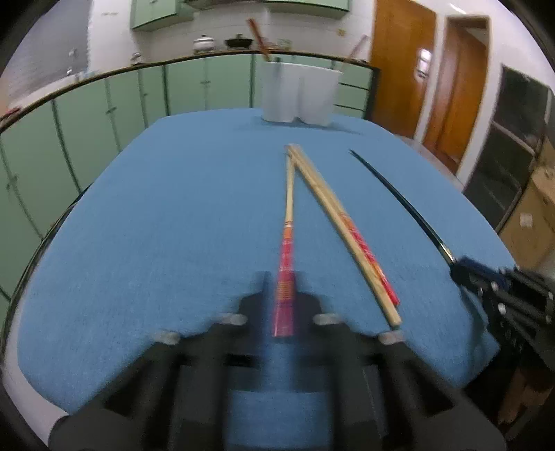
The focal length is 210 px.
dist the wooden chopstick located at (288, 208) to the white two-cup holder located at (300, 94)	29.0 cm
more distant: the spot at (104, 141) or the black chopstick located at (399, 197)	The spot at (104, 141)
the wooden chopstick located at (288, 208) z distance from camera	18.1 cm
